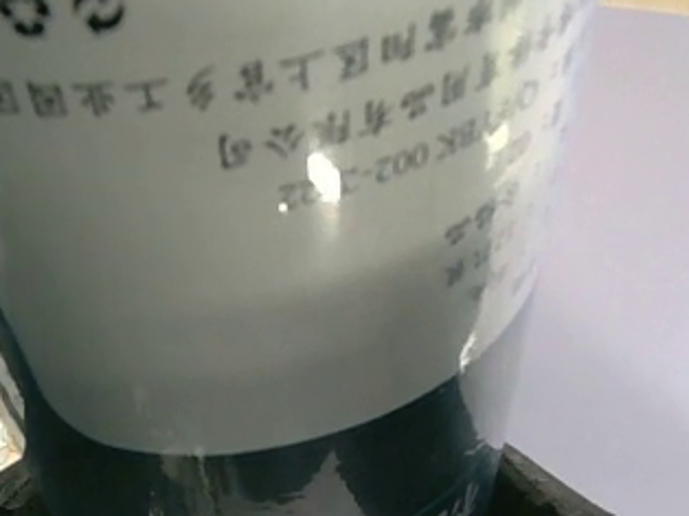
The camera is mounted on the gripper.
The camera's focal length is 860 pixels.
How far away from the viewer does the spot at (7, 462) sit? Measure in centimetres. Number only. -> 39.6
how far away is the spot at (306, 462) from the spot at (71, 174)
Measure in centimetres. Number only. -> 3.9
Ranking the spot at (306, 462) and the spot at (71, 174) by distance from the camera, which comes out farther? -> spot at (306, 462)
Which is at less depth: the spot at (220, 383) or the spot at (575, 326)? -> spot at (220, 383)
